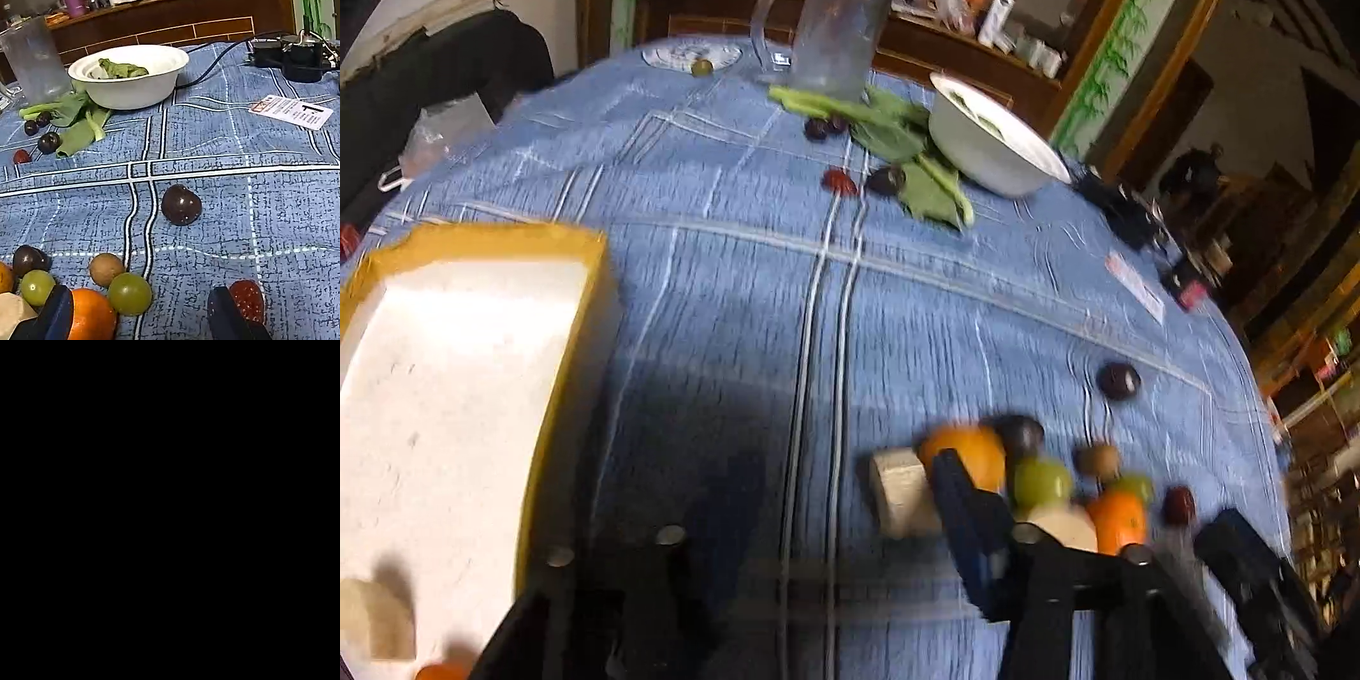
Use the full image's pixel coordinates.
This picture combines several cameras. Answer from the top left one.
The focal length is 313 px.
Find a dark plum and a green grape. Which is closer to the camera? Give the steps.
Dark plum: pixel (180, 205), depth ≈ 20.8 cm
Green grape: pixel (129, 292), depth ≈ 16.2 cm
Compare the depths: 16.2 < 20.8
Closer to the camera: green grape
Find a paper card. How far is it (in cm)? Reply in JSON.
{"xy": [291, 110], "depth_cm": 29.2}
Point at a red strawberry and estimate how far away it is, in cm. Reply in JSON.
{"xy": [246, 300], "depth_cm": 14.4}
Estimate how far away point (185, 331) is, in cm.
15.5
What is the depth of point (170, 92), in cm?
36.7
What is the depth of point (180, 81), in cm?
41.1
